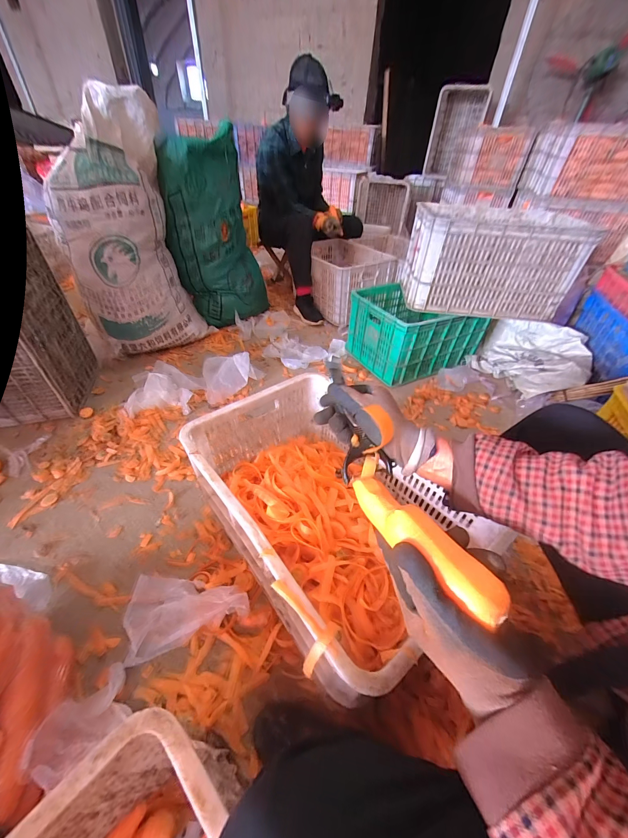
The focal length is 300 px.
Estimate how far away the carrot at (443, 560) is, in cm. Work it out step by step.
Opposite edges: (353, 481), (507, 617)
Physical size ≈ 19.6 cm
Size in pixels = √((507 - 353)² + (617 - 481)²) = 205 px
Distance from the camera = focal length × physical size / size in pixels = 300 × 19.6 / 205 = 28.7 cm
